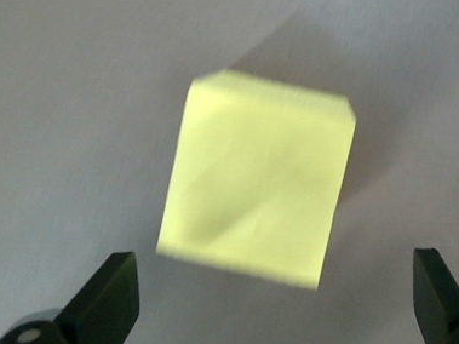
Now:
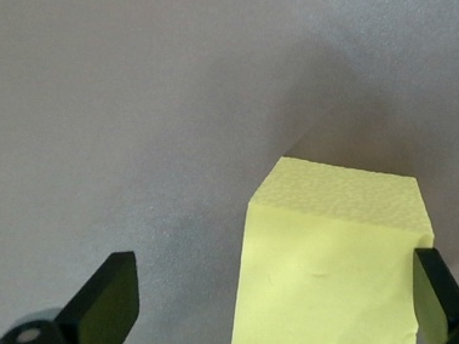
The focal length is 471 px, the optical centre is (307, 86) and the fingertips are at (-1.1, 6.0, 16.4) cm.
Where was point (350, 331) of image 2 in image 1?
[273, 209]
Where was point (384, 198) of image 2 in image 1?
[315, 100]
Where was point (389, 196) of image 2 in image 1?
[320, 100]
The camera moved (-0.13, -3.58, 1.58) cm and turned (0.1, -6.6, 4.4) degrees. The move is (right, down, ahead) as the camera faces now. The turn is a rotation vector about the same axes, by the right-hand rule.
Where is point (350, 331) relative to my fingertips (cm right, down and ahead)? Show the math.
Match in image 1: (273, 209)
Lens distortion: small
Without the rotation = (273, 209) rotated by (-0.1, 6.6, -4.4) degrees = (337, 210)
Parallax in y = 210 - 331 = -121 px
Pixels from centre = 210 - 86 = 124 px
Depth = (focal length * move down - pixels from centre * move ahead) / parallax = (471 * (-3.58) - 124 * 1.58) / (-121) = (-1686.18 - 195.92) / (-121) = -1882.1 / (-121) = 15.6 cm
Right of the camera = (x - centre x) * depth / focal length = (350 - 307) * 15.6 / 471 = 1.4 cm
Down from the camera = (y - centre y) * depth / focal length = (331 - 86) * 15.6 / 471 = 8.1 cm
Offset = (right, down, depth) - fingertips = (1.4, 8.1, 15.6) - (-1.1, 6.0, 16.4) = (2.5, 2.1, -0.8) cm
Would the fingertips close on that exact spot? no
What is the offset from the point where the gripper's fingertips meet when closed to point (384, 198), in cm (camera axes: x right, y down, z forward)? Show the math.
Match in image 1: (315, 100)
Lens distortion: small
Without the rotation = (315, 100) rotated by (-0.1, 6.6, -4.4) degrees = (371, 98)
Parallax in y = 98 - 198 = -100 px
Pixels from centre = 98 - 86 = 12 px
Depth = (focal length * move down - pixels from centre * move ahead) / parallax = (471 * (-3.58) - 12 * 1.58) / (-100) = (-1686.18 - 18.96) / (-100) = -1705.14 / (-100) = 17.1 cm
Right of the camera = (x - centre x) * depth / focal length = (384 - 307) * 17.1 / 471 = 2.8 cm
Down from the camera = (y - centre y) * depth / focal length = (198 - 86) * 17.1 / 471 = 4.1 cm
Offset = (right, down, depth) - fingertips = (2.8, 4.1, 17.1) - (-1.1, 6.0, 16.4) = (3.9, -1.9, 0.7) cm
Would the fingertips close on that exact spot? maybe
